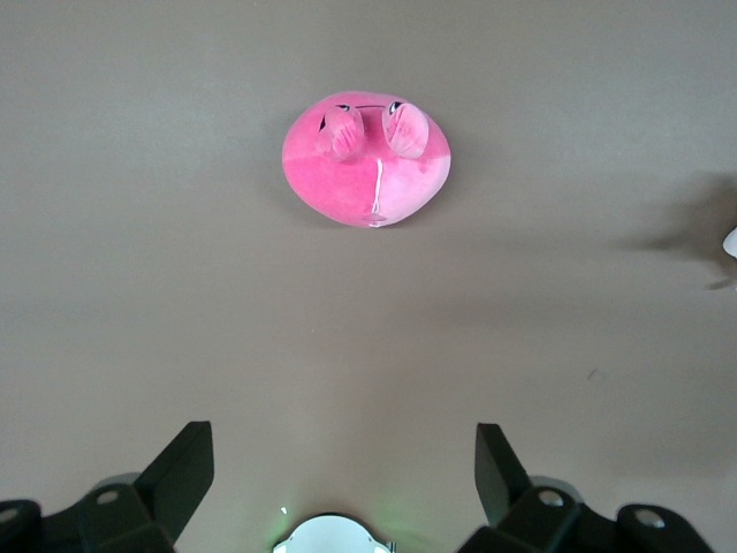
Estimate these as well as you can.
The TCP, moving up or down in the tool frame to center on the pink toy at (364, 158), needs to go 16 centimetres up.
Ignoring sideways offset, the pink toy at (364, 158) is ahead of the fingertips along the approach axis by 29 centimetres.
